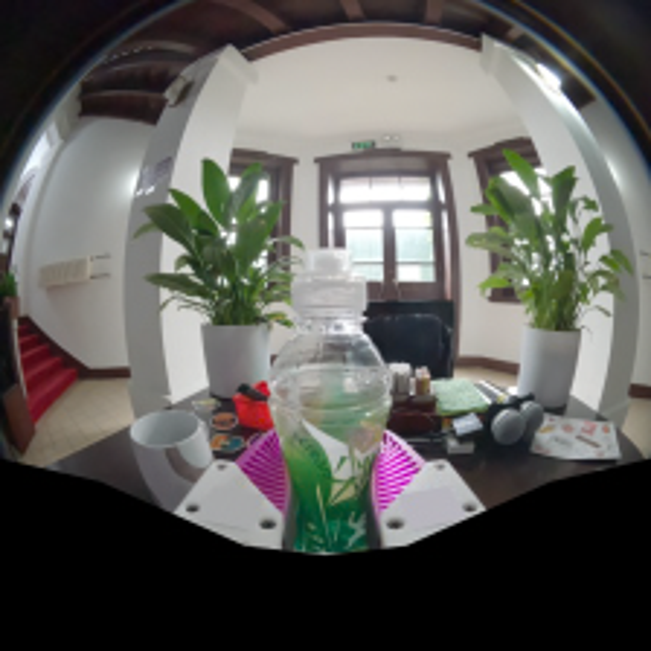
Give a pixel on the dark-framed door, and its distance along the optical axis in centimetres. x=387, y=228, 336 centimetres
